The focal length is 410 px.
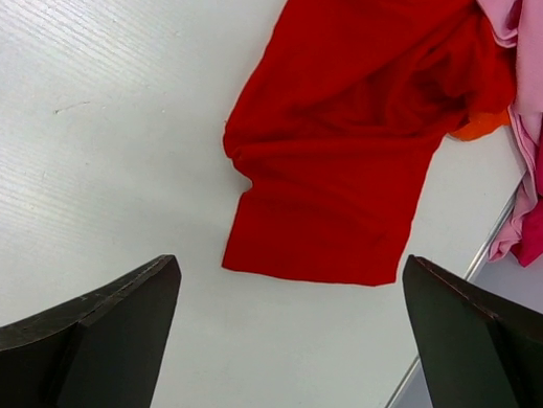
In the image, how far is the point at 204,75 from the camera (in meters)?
0.284

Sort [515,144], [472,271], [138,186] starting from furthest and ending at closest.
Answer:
[472,271] → [515,144] → [138,186]

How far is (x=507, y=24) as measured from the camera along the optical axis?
294 millimetres

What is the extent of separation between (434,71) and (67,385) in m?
0.295

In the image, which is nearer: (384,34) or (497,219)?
(384,34)

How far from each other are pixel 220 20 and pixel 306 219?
0.516ft

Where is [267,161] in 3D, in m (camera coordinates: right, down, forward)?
(-0.003, -0.030, 0.291)

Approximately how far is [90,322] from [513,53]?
1.156 ft

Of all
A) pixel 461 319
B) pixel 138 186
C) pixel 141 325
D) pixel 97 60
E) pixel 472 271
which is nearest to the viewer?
pixel 461 319

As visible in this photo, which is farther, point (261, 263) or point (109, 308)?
point (261, 263)

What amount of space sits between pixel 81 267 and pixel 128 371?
20.7 centimetres

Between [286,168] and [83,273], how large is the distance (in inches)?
6.35

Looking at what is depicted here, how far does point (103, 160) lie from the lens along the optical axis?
0.278m

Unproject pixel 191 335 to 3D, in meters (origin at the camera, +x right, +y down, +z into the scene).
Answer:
(-0.063, 0.105, 0.331)

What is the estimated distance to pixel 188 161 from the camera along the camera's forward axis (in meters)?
0.296

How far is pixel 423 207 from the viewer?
374 millimetres

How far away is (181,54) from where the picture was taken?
10.87 inches

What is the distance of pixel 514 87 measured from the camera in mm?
325

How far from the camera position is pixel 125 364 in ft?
0.346

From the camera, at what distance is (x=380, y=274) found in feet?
1.210

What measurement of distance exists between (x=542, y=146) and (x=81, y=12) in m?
0.389

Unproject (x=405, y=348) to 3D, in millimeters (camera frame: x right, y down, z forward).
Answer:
(137, 148, 413)

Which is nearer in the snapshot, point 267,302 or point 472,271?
point 267,302
